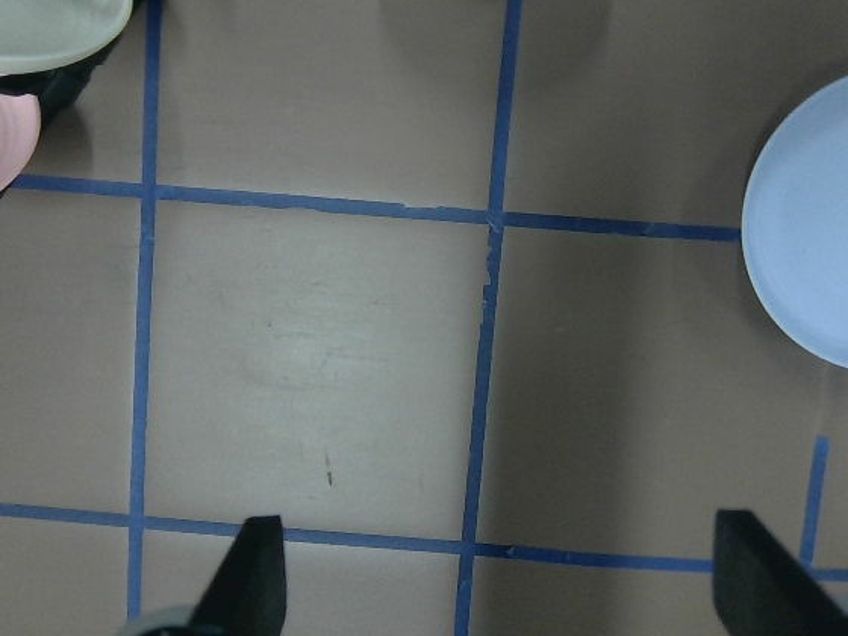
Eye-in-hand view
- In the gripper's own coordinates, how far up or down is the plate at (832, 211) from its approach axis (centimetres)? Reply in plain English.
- The up/down move of the end effector in its own frame that lines it up with the plate at (832, 211) is 6.7 centimetres up.
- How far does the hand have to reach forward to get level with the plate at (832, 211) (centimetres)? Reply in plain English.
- The approach depth from the fingertips to the plate at (832, 211) is about 32.0 centimetres.
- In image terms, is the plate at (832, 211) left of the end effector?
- nope
